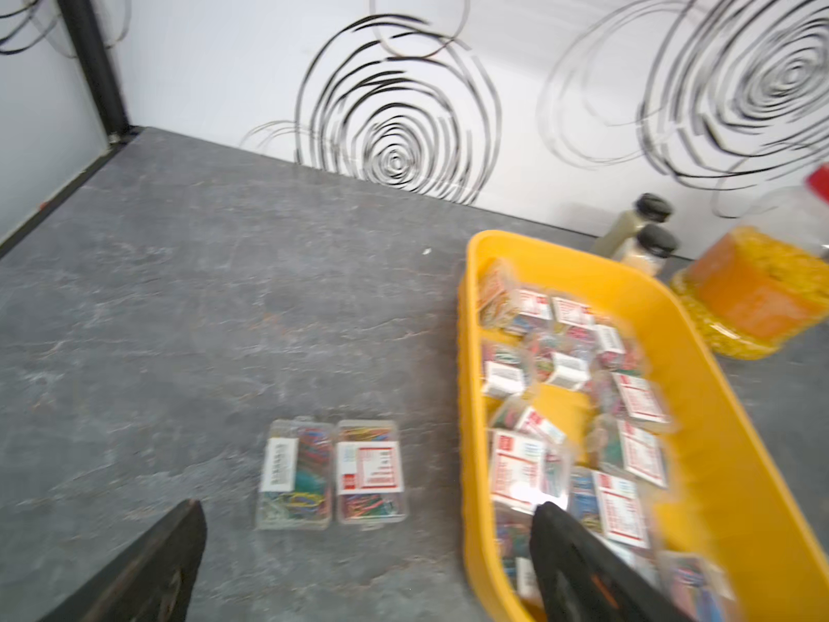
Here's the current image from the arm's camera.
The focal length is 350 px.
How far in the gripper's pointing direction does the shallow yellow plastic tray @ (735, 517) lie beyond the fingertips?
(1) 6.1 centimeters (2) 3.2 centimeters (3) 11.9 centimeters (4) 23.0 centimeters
(3) 11.9 centimeters

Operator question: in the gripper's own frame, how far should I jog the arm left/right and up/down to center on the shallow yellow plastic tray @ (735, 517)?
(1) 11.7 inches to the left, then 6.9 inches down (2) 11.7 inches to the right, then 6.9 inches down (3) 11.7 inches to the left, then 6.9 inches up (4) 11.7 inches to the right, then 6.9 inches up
(2) 11.7 inches to the right, then 6.9 inches down

